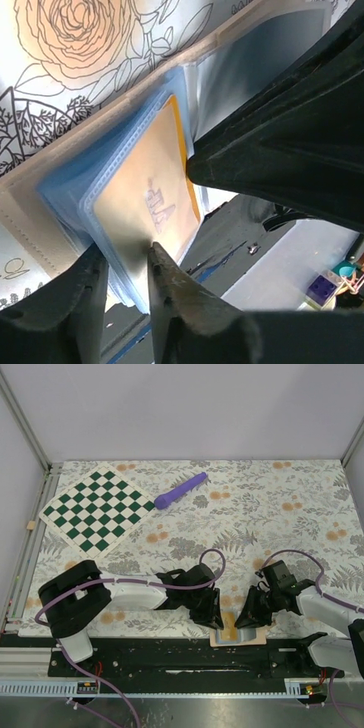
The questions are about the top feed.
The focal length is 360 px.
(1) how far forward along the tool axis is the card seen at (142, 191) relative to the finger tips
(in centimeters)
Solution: 0.7 cm
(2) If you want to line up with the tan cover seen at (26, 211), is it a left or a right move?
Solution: left
